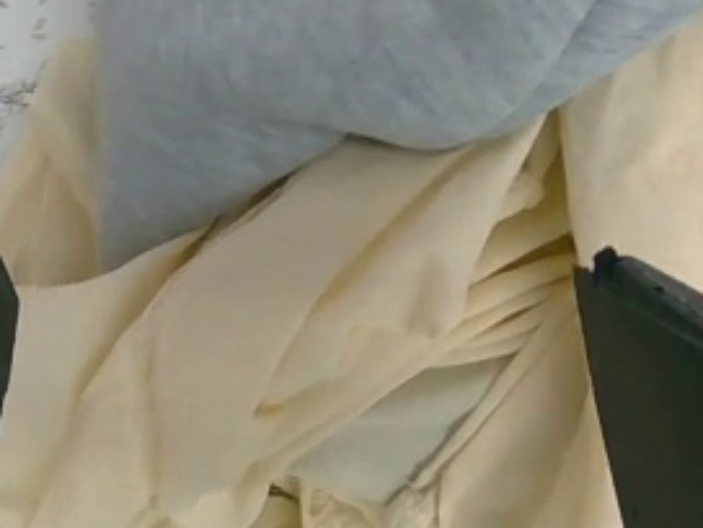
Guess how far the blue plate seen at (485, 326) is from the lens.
I don't see any blue plate in this image.
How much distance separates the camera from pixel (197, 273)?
Approximately 253 millimeters.
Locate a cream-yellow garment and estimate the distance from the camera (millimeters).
(329, 355), 256 millimeters
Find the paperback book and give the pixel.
I can't answer that: there isn't a paperback book in the photo.
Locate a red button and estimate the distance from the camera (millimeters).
I don't see the red button anywhere in the frame.
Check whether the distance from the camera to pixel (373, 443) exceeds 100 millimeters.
Yes.
